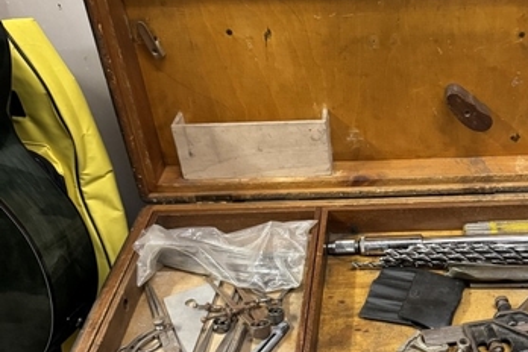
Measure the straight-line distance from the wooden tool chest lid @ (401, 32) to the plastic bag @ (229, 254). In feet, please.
1.1
